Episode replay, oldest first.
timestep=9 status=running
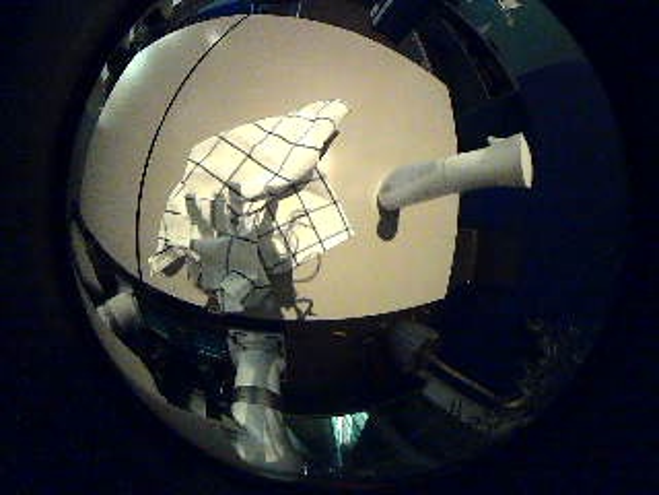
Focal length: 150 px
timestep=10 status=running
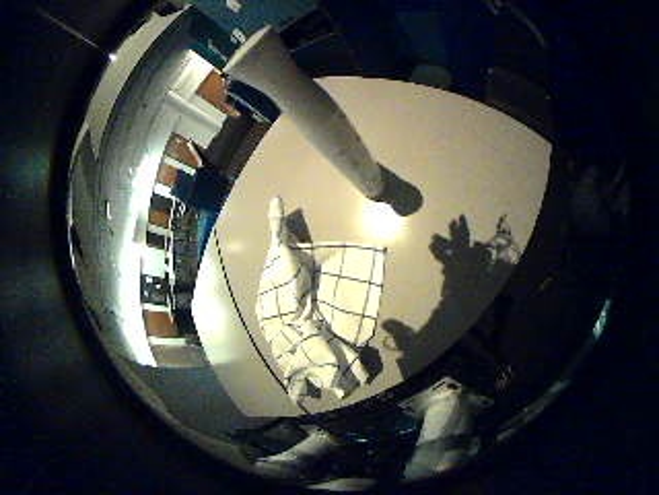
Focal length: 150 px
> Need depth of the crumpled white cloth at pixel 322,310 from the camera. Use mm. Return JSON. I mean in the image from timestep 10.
{"answer_mm": 252}
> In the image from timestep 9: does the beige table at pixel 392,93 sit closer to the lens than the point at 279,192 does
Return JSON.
{"answer": false}
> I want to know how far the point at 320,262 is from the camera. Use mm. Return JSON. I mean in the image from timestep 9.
{"answer_mm": 274}
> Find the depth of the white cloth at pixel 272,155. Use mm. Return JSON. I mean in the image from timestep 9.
{"answer_mm": 214}
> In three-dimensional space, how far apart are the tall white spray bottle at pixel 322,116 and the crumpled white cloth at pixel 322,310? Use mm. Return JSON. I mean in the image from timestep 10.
{"answer_mm": 300}
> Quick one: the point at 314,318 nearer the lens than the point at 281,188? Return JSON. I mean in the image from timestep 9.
{"answer": false}
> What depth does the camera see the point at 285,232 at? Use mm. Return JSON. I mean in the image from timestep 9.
{"answer_mm": 249}
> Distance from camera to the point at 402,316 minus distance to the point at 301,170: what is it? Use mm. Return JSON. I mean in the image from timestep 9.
{"answer_mm": 1118}
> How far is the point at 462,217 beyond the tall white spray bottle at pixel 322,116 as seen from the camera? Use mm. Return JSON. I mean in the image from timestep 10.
{"answer_mm": 67}
